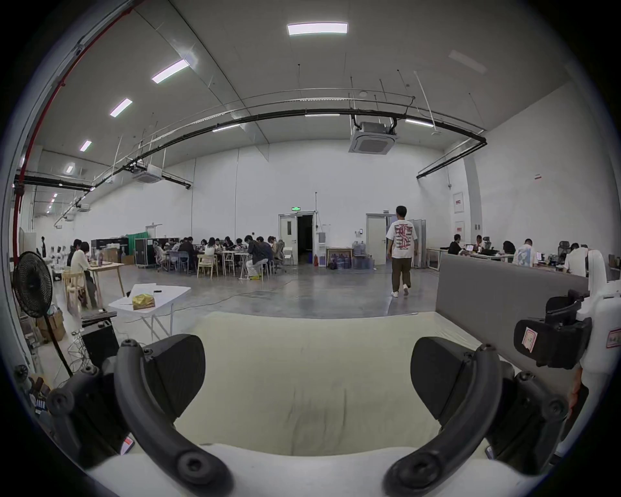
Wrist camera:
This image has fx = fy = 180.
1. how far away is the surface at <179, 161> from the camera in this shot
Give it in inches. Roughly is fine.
Estimated at 283 in.
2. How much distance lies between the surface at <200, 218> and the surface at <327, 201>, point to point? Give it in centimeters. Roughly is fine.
My estimate is 584 cm.
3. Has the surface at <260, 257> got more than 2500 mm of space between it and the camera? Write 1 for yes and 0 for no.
1
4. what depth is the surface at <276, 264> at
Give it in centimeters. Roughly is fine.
The surface at <276, 264> sits about 640 cm away.
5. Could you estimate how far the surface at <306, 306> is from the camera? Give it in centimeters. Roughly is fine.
Close to 298 cm.
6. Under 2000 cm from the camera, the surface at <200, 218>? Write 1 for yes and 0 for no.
1
